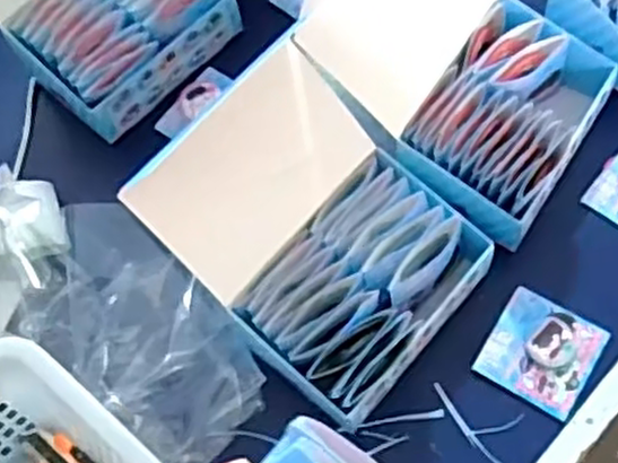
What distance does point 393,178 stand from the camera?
1.767ft

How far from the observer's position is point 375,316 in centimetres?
49.8

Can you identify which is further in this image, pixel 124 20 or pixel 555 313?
pixel 124 20

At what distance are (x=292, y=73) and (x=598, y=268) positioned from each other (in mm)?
251

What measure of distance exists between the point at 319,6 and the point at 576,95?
208 millimetres

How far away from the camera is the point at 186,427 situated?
538 mm

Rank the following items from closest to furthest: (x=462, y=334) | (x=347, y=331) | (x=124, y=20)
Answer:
1. (x=347, y=331)
2. (x=462, y=334)
3. (x=124, y=20)

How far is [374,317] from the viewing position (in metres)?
0.498

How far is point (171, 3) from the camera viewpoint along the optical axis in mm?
624

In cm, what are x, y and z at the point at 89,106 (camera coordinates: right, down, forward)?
(-15.9, -9.1, 60.5)

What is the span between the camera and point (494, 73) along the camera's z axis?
1.849 ft

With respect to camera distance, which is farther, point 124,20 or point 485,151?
point 124,20

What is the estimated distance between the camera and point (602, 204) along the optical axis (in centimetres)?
58.1

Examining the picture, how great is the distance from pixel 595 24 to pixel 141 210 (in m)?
0.353

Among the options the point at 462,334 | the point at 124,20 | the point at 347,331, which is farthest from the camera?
the point at 124,20

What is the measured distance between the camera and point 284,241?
51.6 centimetres

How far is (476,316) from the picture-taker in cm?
55.7

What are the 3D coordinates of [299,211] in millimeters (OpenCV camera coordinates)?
(-6, -12, 520)

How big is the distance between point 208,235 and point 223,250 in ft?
0.043

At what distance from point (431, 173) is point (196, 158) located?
15.8cm

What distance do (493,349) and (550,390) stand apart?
45mm

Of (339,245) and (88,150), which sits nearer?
(339,245)

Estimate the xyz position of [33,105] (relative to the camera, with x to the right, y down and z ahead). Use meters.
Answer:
(-0.225, -0.103, 0.683)
